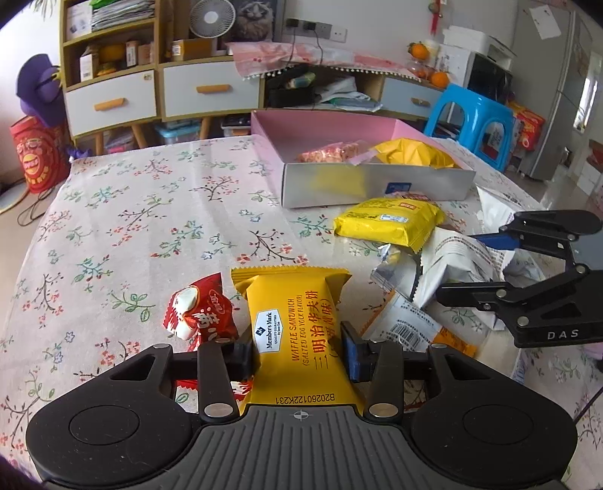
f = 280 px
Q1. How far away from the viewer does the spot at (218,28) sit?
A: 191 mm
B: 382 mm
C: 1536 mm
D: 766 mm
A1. D

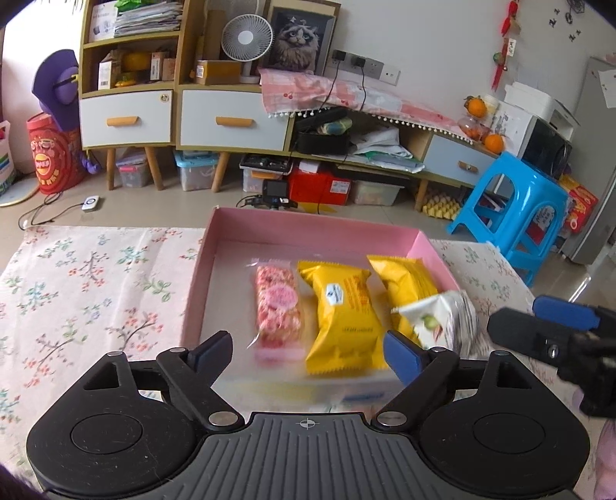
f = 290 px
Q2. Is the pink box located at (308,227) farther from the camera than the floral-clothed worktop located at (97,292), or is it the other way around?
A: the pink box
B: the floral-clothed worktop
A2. A

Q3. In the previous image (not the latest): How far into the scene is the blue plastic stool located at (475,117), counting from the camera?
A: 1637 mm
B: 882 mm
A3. B

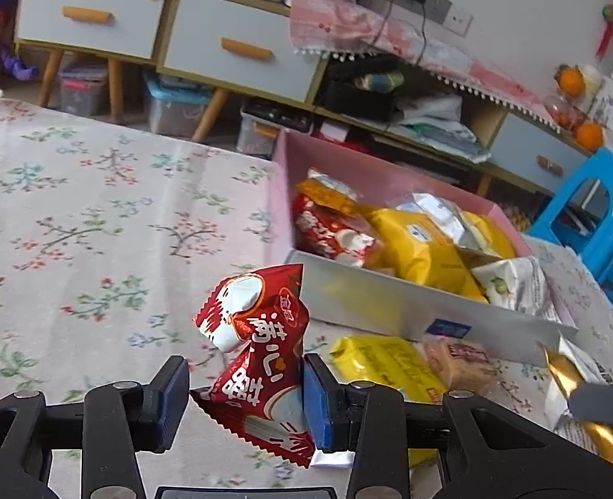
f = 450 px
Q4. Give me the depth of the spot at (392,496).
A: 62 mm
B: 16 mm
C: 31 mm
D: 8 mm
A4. A

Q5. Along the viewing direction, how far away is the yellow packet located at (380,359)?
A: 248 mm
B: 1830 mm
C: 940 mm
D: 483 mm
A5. A

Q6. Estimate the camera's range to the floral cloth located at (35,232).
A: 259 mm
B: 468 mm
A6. A

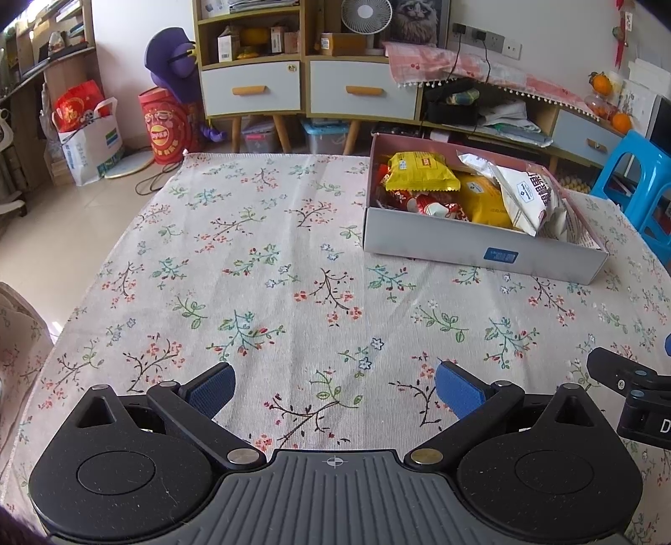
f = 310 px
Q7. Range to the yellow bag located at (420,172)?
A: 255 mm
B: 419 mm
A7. A

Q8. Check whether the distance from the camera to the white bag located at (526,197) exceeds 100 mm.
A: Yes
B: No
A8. A

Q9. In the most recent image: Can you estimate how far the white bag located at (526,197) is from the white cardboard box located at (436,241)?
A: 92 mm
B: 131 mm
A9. A

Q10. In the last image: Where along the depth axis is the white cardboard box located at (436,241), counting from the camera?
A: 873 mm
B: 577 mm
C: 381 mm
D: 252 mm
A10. D

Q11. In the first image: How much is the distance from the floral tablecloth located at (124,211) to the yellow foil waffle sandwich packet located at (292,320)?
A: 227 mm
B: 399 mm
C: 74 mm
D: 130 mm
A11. A

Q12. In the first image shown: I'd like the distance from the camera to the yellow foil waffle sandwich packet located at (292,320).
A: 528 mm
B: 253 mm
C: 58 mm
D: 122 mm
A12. D

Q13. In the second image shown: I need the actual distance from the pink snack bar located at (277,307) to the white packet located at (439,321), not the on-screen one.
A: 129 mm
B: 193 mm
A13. A

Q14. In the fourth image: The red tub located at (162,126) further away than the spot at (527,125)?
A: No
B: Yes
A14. B

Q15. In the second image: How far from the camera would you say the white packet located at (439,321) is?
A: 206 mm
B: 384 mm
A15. A

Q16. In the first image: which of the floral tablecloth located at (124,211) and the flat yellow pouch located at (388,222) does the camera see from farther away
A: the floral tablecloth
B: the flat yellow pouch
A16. A

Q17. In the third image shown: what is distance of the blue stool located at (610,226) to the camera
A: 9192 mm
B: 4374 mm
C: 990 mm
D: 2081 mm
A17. C

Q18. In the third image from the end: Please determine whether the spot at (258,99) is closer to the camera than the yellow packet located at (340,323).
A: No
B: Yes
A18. A

